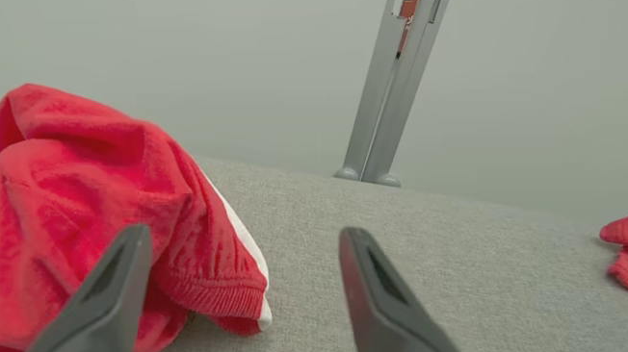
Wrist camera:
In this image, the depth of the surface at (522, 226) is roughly 43 centimetres.
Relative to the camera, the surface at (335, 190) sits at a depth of 41 centimetres.
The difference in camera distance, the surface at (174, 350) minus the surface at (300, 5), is -43 centimetres.
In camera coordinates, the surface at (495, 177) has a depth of 77 centimetres.
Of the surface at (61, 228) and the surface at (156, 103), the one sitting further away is the surface at (156, 103).
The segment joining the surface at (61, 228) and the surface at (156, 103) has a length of 58 centimetres.
